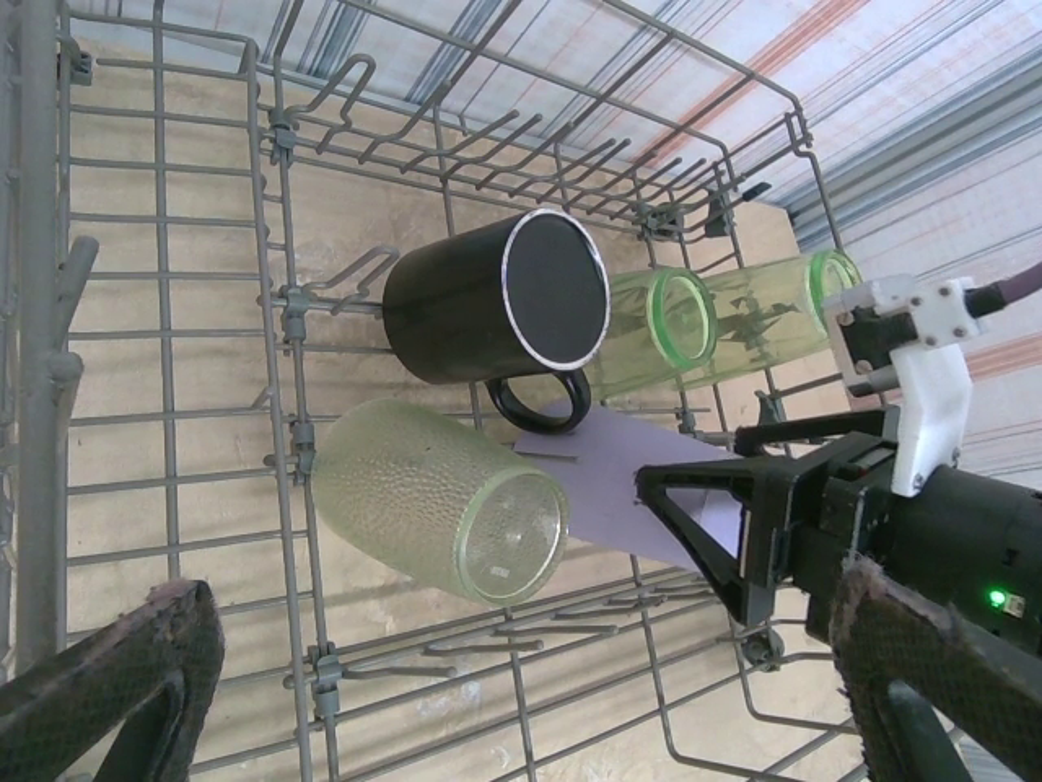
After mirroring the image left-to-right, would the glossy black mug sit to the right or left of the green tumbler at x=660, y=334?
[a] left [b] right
b
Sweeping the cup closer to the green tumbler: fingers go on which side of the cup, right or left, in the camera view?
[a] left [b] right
a
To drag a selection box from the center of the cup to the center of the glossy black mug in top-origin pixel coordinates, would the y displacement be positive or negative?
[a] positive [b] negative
b
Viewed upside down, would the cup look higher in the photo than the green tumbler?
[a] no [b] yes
b
